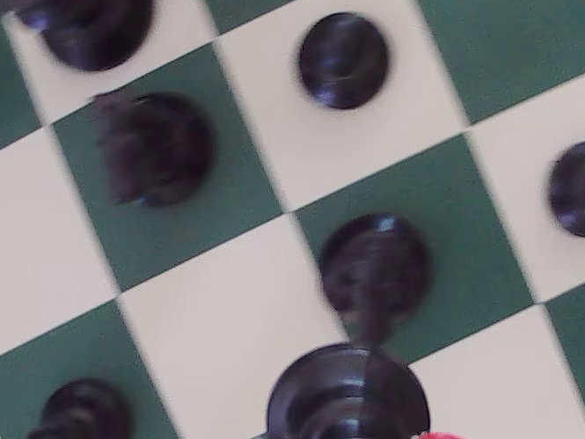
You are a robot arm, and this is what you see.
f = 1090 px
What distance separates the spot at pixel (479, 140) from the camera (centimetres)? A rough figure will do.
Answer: ~21 cm
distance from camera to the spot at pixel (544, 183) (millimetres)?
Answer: ~209 mm
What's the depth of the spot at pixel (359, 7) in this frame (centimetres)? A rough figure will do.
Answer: ~21 cm
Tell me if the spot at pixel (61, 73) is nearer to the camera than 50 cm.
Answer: yes
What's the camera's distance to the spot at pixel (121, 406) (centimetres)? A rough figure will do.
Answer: ~21 cm
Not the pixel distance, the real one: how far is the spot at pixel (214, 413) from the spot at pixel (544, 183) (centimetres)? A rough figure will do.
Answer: ~8 cm
